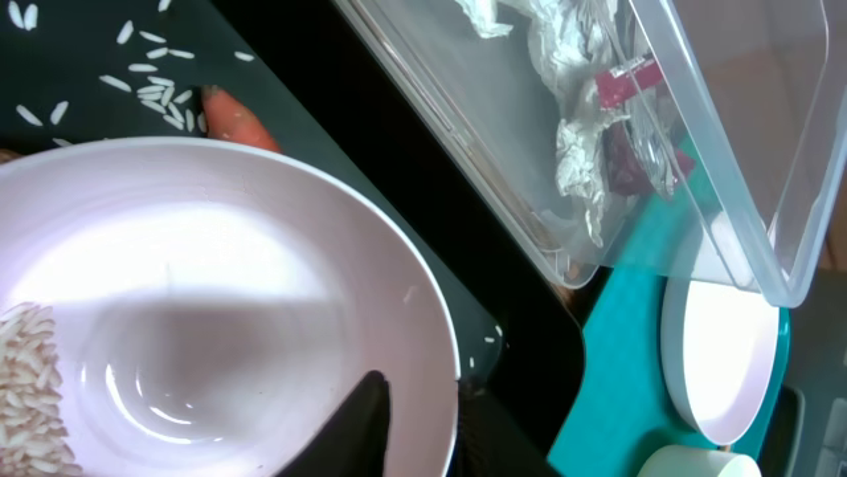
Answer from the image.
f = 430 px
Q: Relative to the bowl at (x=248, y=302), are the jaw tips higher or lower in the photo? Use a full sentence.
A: In the photo, the jaw tips appear lower than the bowl at (x=248, y=302).
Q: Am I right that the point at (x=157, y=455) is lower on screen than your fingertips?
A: Yes.
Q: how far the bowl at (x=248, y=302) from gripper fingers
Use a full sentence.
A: Measured from the fingertips, the bowl at (x=248, y=302) is 7.5 cm away.
